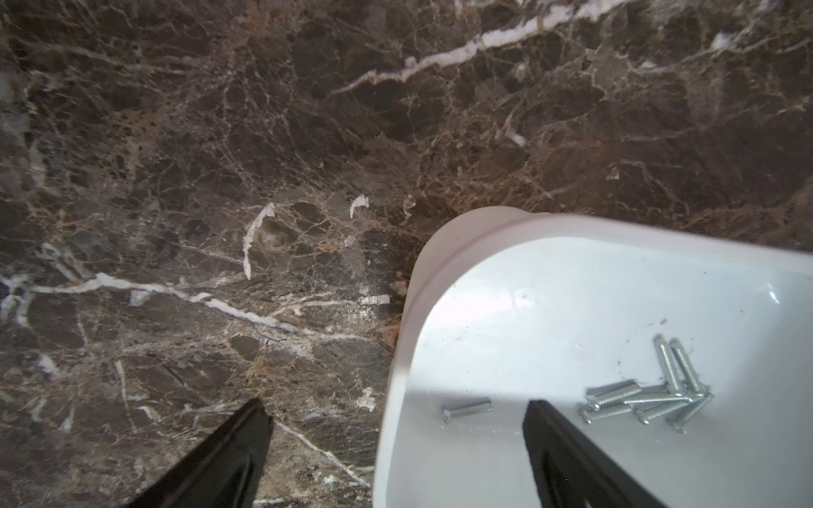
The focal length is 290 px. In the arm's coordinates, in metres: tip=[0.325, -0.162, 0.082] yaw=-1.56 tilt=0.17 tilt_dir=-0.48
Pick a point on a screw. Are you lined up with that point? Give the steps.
Screw: at (678, 422)
Where the gripper would land: (397, 414)
Error right in the picture ≈ 0.198 m
Error up in the picture ≈ -0.088 m
Picture right, in the arm's axes = (cos(yaw), sin(yaw)) = (cos(-1.56), sin(-1.56)) = (0.011, -1.000)
Picture up, in the arm's axes = (-sin(yaw), cos(yaw)) = (1.000, 0.011)
Move = error right × picture right + error up × picture up = 0.198 × (0.011, -1.000) + (-0.088) × (1.000, 0.011) = (-0.086, -0.199) m
Target = tip + move = (0.325, -0.162) + (-0.086, -0.199) = (0.239, -0.361) m
Length of the move = √((-0.086)² + (-0.199)²) = 0.217 m
Lined up (within 0.02 m)? 0.217 ≥ 0.02, so no
